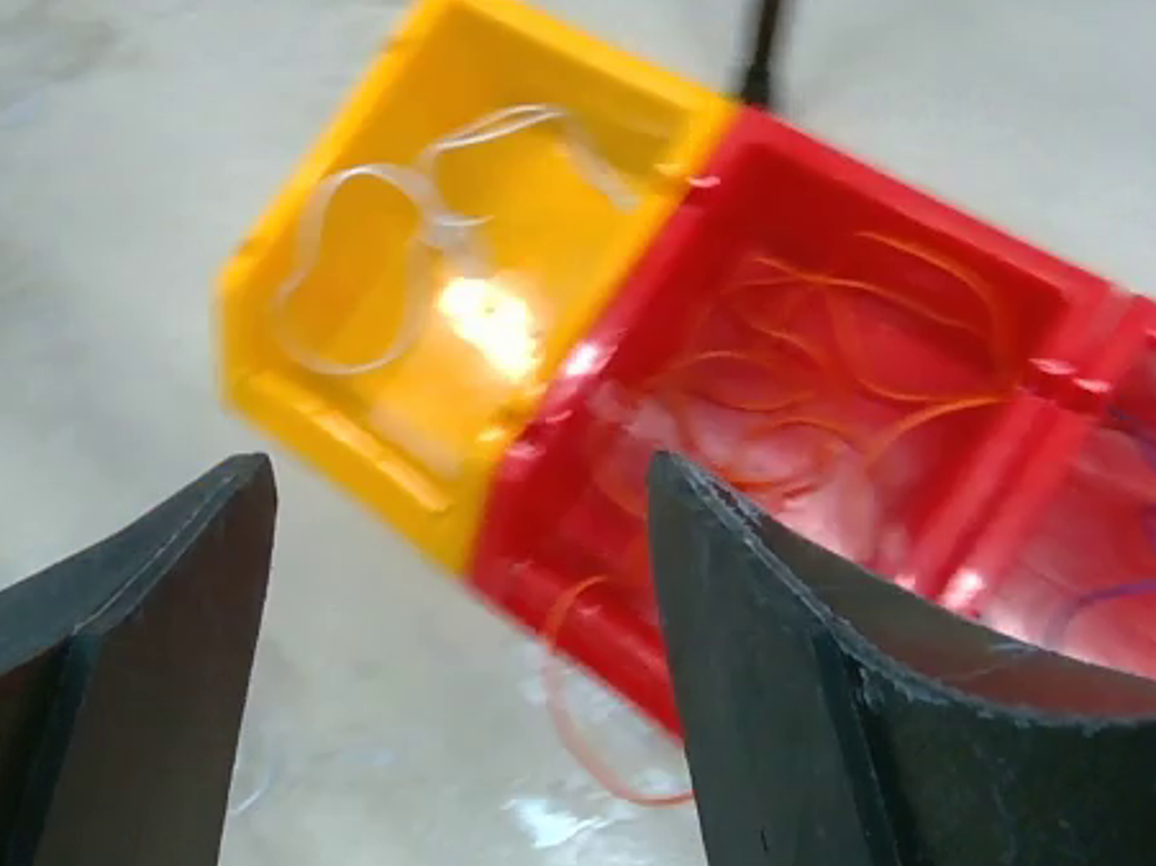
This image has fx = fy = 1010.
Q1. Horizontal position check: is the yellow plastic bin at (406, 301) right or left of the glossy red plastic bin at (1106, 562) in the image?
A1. left

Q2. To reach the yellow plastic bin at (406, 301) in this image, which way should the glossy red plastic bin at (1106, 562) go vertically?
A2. up

